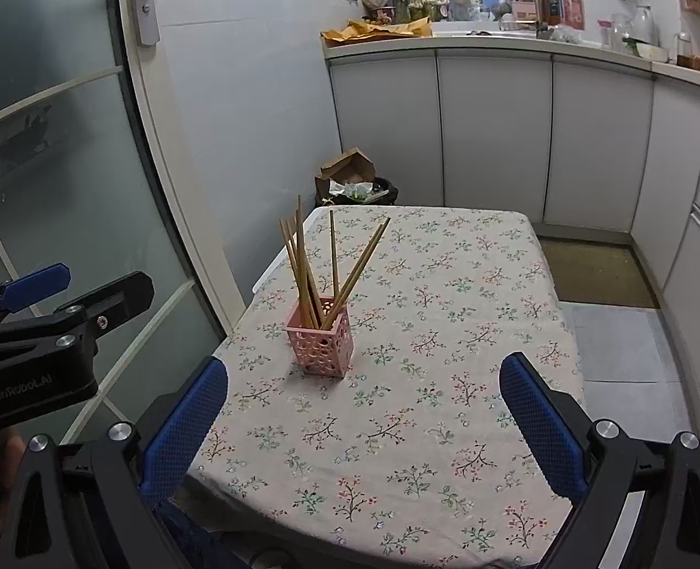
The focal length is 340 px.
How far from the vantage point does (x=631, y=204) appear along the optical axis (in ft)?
3.113

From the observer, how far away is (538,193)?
43.29 inches

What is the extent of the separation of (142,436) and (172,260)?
49.4 cm

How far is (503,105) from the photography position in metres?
0.953

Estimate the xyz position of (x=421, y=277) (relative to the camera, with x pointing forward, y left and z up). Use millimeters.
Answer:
(664, -140, 14)

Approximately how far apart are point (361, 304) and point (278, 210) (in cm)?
47.8

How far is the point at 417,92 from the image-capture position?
1038 mm

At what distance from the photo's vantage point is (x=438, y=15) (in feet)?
4.038

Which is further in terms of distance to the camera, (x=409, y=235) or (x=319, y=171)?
(x=319, y=171)

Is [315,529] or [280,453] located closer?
[315,529]

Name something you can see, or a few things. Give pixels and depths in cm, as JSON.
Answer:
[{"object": "holder", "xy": [319, 342], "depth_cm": 46.4}]

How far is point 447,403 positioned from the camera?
0.436 meters

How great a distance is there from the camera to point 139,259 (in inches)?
17.27

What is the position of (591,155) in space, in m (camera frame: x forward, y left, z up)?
(0.921, -0.859, 0.450)

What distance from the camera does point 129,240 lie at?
417mm

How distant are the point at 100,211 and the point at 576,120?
4.298 feet

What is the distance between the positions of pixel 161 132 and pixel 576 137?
1216mm
